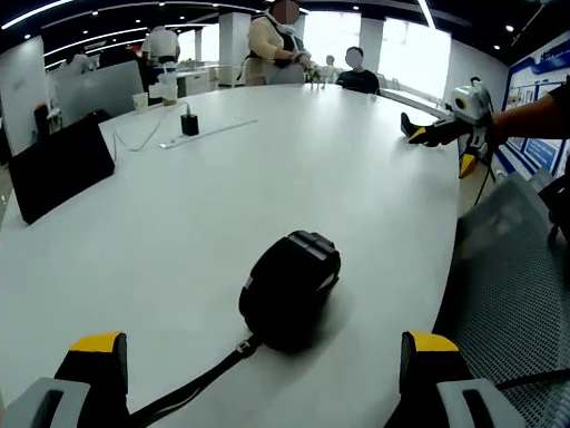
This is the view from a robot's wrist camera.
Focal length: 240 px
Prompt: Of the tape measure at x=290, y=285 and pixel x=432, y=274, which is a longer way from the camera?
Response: pixel x=432, y=274

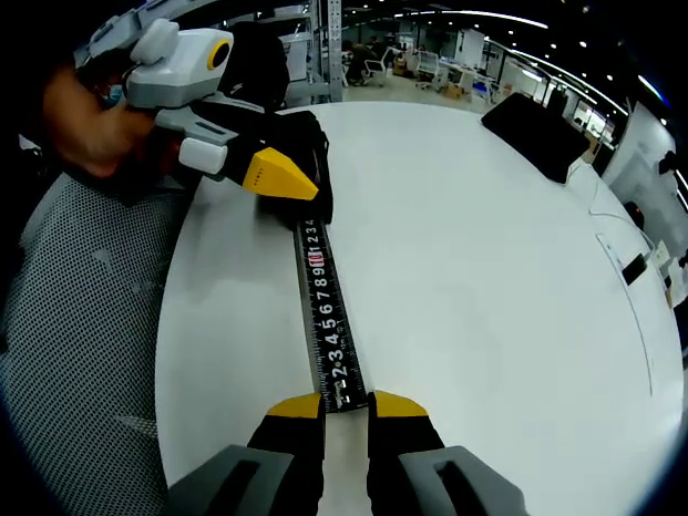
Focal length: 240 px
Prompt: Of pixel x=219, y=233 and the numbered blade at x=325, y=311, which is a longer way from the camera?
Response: pixel x=219, y=233

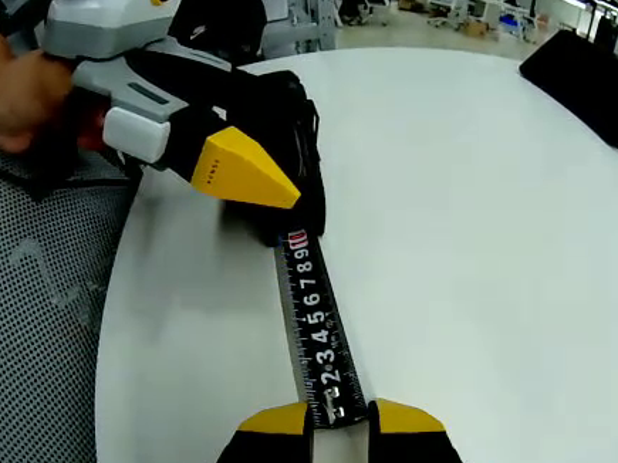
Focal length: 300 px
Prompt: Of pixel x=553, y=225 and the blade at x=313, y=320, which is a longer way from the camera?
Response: pixel x=553, y=225

